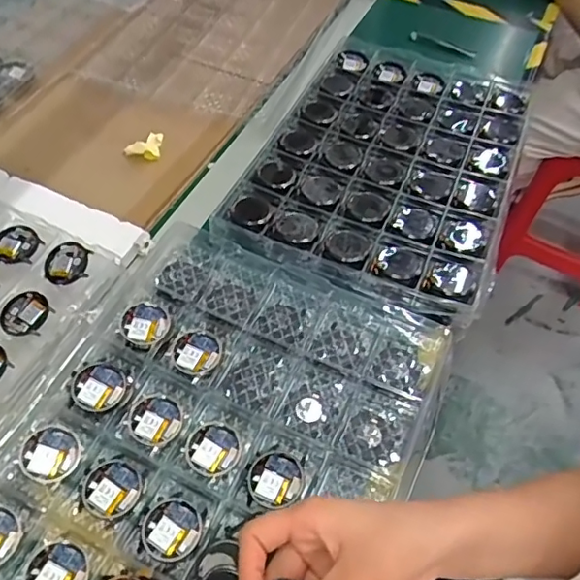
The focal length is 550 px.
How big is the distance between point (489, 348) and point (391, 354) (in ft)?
3.269

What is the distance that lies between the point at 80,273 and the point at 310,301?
0.223m

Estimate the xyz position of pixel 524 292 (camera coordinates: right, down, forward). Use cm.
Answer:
(63.9, 0.7, 150.0)

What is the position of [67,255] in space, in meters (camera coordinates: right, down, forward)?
(-0.216, -0.033, 0.534)

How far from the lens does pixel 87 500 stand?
0.431 metres

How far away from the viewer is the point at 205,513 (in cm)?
43.9

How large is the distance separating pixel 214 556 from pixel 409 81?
675mm

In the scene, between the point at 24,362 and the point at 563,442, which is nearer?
the point at 24,362

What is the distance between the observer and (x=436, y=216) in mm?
642

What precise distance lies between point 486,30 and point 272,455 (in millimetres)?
871

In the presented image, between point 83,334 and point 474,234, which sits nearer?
point 83,334

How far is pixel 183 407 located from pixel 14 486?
0.143 meters

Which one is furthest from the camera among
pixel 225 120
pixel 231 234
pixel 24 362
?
pixel 225 120

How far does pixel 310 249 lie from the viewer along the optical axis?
1.993 feet

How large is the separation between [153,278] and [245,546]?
0.299 meters

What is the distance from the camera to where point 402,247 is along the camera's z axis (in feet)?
1.979

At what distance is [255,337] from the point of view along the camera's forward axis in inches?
20.55

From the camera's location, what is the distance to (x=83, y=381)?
0.477 meters

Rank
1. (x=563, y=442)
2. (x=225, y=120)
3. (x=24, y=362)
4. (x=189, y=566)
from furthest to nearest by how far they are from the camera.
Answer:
(x=563, y=442), (x=225, y=120), (x=24, y=362), (x=189, y=566)

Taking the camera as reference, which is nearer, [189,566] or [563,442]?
[189,566]

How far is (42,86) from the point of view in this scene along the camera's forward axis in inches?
30.77

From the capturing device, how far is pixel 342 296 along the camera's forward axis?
53.8 cm

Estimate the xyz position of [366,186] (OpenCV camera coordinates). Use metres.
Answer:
(0.091, -0.124, 0.660)
